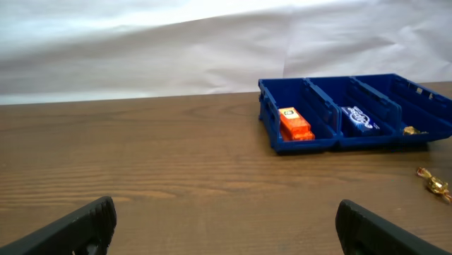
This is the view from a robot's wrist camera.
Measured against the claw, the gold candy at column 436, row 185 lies right.
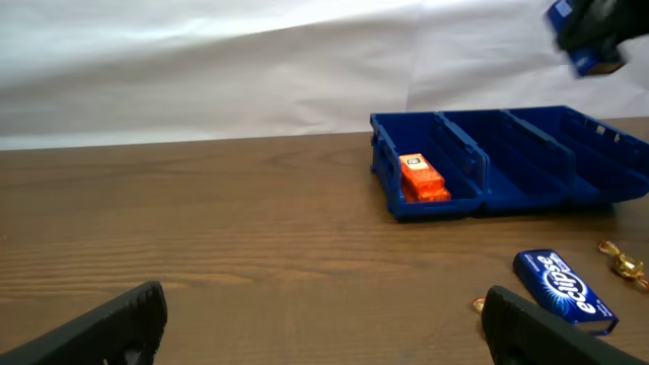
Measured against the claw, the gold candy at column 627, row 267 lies right.
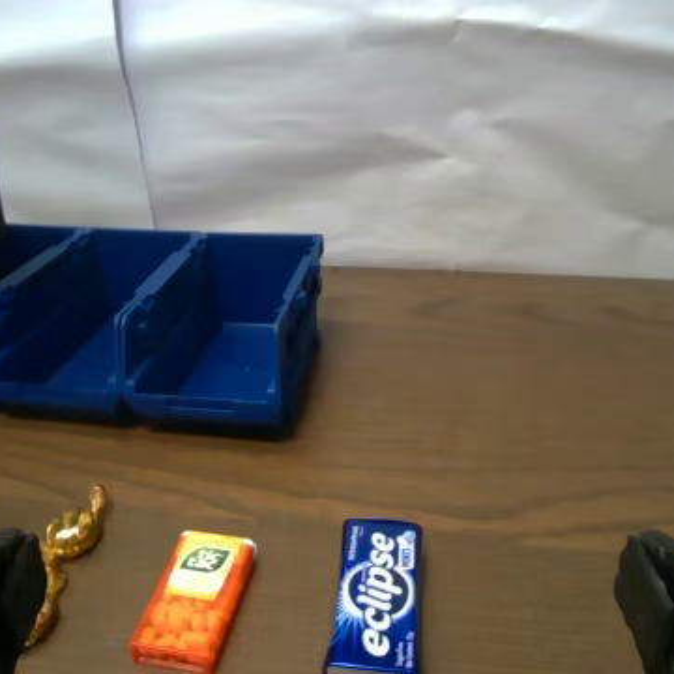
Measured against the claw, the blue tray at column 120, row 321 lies left.
